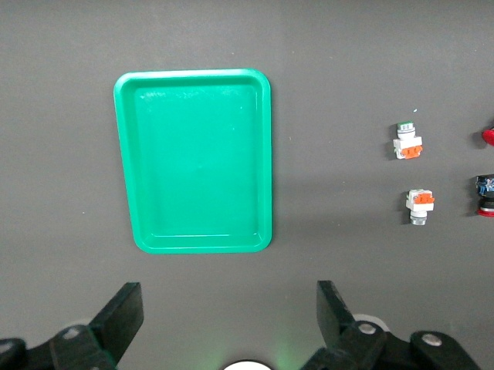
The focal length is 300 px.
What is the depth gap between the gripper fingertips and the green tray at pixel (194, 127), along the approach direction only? 15.2 inches from the fingertips.
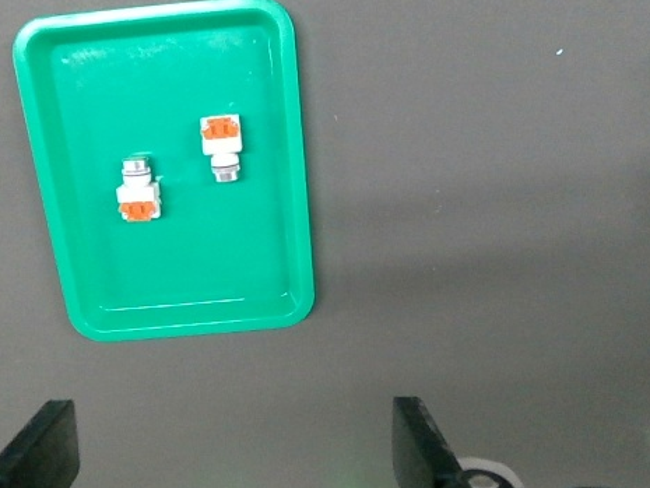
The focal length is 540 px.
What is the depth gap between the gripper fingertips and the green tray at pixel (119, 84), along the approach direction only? 15.2 inches from the fingertips.
